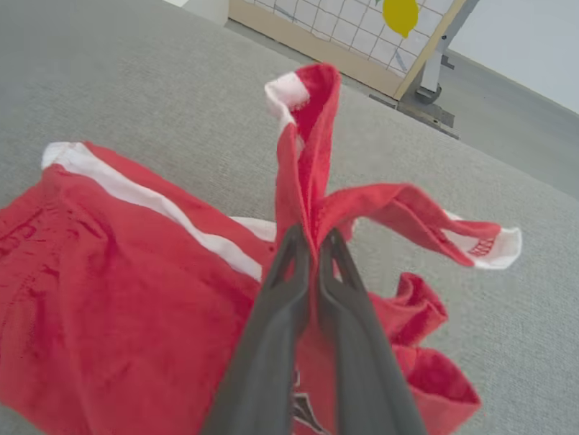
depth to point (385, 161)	31 cm
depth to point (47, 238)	18 cm
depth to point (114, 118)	26 cm
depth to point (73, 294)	17 cm
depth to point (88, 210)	19 cm
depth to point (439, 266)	27 cm
